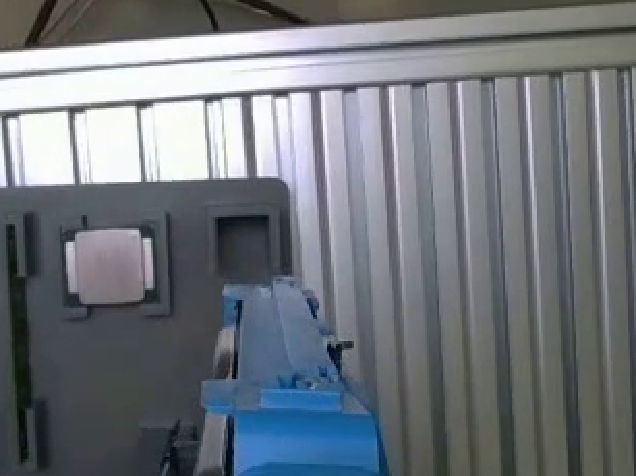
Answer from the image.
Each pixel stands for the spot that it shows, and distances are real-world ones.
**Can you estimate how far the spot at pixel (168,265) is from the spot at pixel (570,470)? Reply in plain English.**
The 3D distance between the spot at pixel (570,470) and the spot at pixel (168,265) comes to 26.6 cm.

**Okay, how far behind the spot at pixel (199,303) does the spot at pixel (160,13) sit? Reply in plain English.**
Relative to the spot at pixel (199,303), the spot at pixel (160,13) is further back by 73.0 cm.

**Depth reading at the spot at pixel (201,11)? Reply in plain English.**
The distance between the lens and the spot at pixel (201,11) is 120.5 cm.

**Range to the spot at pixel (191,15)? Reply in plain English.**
The distance from the camera to the spot at pixel (191,15) is 120.3 cm.

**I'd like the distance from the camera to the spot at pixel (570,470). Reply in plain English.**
The camera is separated from the spot at pixel (570,470) by 50.8 cm.

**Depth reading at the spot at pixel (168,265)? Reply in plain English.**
Looking through the camera, the spot at pixel (168,265) is about 45.6 cm away.

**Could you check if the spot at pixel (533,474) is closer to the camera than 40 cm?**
no

